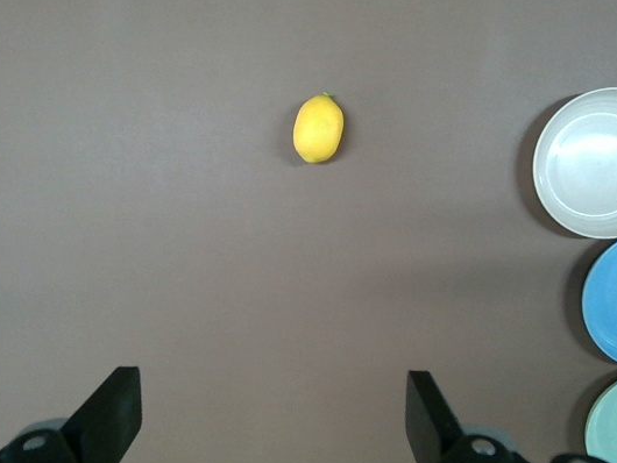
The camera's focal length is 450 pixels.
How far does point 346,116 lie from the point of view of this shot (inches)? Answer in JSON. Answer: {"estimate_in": 24.2}
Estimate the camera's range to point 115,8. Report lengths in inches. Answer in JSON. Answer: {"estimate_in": 23.7}
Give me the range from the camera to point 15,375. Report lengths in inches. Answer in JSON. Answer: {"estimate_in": 26.4}
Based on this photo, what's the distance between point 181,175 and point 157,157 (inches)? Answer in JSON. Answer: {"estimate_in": 1.6}
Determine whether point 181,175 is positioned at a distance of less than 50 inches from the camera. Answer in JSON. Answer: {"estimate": true}
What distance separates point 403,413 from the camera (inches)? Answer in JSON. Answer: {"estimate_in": 26.2}
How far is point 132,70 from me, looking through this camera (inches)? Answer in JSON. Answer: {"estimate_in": 24.1}
